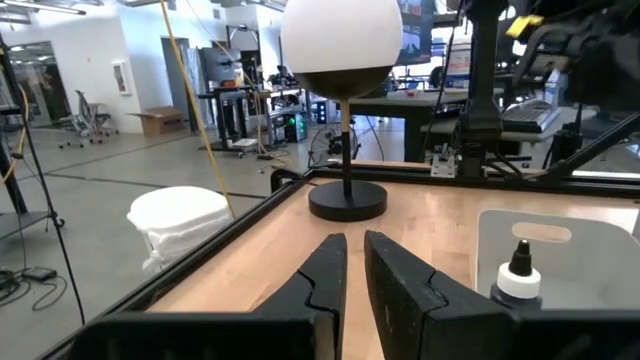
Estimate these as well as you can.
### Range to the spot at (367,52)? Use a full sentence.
From the lens, the spot at (367,52) is about 49.0 cm away.

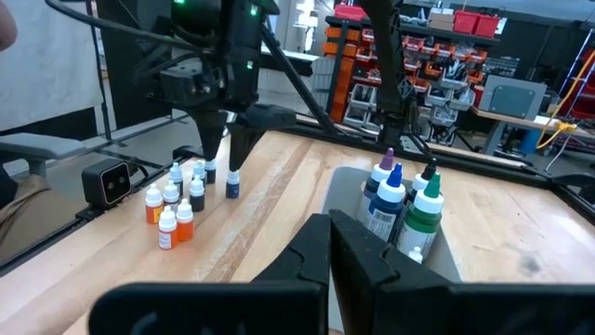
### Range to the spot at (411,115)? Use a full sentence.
From the lens, the spot at (411,115) is about 67.3 cm away.

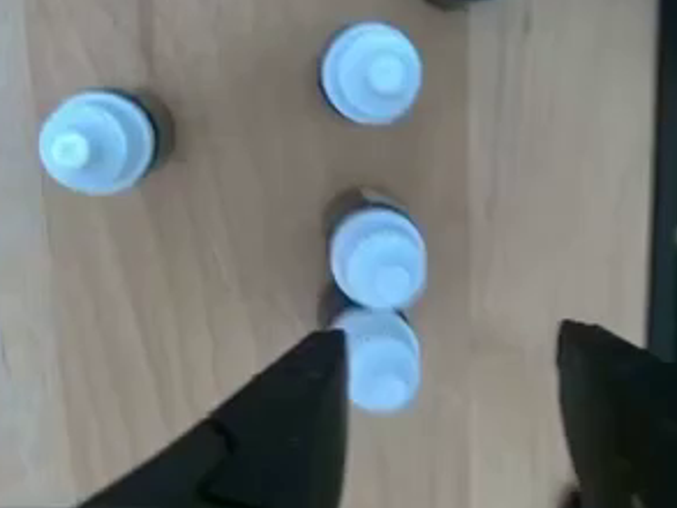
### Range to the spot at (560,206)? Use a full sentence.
From the lens, the spot at (560,206) is about 16.5 cm away.

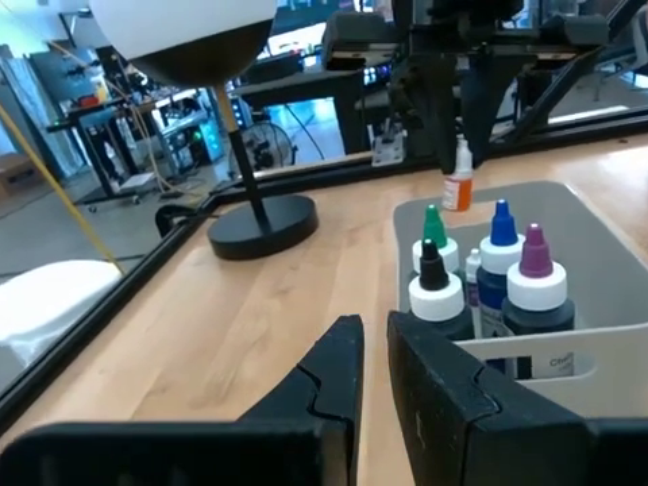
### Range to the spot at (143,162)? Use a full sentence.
From the lens, the spot at (143,162) is about 475.2 cm away.

